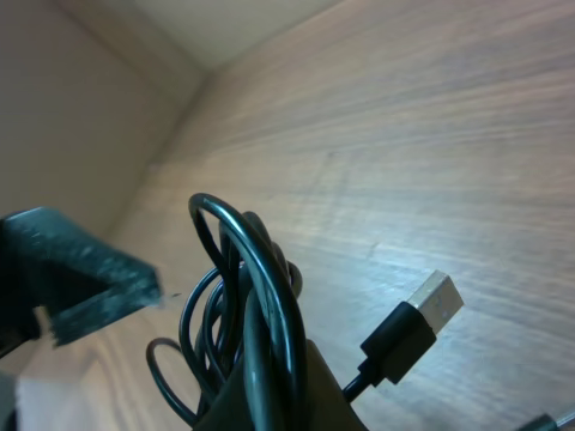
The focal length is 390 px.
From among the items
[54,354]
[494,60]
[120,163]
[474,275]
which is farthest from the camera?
[120,163]

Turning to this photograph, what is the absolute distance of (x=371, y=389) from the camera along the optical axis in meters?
0.23

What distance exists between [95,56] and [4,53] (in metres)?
0.16

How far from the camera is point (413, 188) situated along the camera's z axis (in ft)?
0.94

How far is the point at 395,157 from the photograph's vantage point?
0.32 m

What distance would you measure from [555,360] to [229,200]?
0.39 metres

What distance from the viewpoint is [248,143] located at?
54.7 centimetres

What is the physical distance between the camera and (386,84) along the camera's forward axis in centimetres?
38.0

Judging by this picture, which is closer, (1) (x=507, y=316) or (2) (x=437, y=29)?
(1) (x=507, y=316)

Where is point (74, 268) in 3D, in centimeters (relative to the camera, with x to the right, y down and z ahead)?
(-9.1, 2.3, 16.5)

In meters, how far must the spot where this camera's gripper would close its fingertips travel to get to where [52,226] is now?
0.13

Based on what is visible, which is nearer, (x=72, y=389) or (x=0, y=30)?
(x=72, y=389)

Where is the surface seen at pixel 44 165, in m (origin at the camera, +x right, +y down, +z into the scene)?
(-0.482, -0.099, 0.763)

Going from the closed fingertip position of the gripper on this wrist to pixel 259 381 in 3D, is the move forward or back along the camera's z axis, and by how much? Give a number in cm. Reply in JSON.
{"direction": "back", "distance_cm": 2.5}

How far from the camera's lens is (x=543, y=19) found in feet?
0.92

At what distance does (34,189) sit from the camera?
0.76 metres

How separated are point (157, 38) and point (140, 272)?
0.84 metres

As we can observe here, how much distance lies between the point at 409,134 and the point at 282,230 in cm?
14.5

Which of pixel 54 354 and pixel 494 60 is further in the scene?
pixel 54 354

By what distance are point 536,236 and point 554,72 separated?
12.1cm

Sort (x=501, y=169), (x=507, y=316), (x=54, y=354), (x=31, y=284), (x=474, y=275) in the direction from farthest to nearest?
(x=54, y=354) > (x=501, y=169) > (x=474, y=275) > (x=507, y=316) > (x=31, y=284)

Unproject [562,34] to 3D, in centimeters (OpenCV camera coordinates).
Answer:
(18.7, -12.3, 26.3)

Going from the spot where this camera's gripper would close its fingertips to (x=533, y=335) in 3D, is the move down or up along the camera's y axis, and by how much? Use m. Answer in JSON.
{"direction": "down", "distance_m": 0.023}

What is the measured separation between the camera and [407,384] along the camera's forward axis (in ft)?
0.70

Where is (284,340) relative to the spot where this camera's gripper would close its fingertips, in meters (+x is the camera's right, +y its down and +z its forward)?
(0.000, -0.010, -0.019)

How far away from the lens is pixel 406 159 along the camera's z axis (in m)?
0.31

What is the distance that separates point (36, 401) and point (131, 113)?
1.894ft
